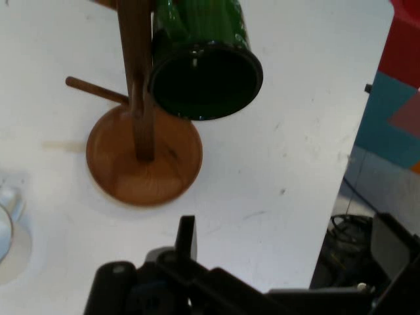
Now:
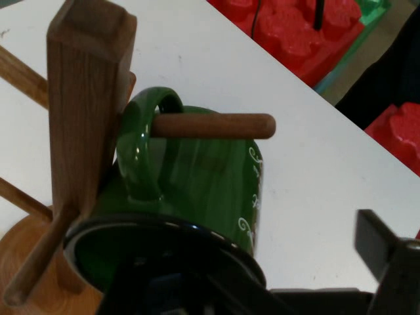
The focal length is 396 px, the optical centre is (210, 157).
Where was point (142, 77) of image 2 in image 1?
out of view
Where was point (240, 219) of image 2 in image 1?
[236, 35]
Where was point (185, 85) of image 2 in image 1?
out of view
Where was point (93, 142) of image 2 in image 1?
[143, 19]
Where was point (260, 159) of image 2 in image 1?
[237, 4]
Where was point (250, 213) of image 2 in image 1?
[240, 32]
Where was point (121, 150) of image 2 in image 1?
[161, 16]
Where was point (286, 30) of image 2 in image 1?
out of view
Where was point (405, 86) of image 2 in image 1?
out of view
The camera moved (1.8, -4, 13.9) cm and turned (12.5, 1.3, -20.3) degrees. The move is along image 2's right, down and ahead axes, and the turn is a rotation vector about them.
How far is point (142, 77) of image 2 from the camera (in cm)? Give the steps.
Same point in image 1: out of view, so can't triangulate
Depth ≈ 54.1 cm
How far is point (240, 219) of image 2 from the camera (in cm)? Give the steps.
Same point in image 1: (236, 35)
Lens distortion: small
Without the rotation = (236, 35) rotated by (-12.5, -1.3, 20.3) degrees = (251, 138)
Shift in y = 138 - 219 = -81 px
Pixels from centre = 138 - 157 = -19 px
Depth = (focal length · move down - pixels from centre · move ahead) / shift = (396 · (-4) - (-19) · 13.9) / (-81) = (-1584 - (-264.1)) / (-81) = -1319.9 / (-81) = 16.3 cm
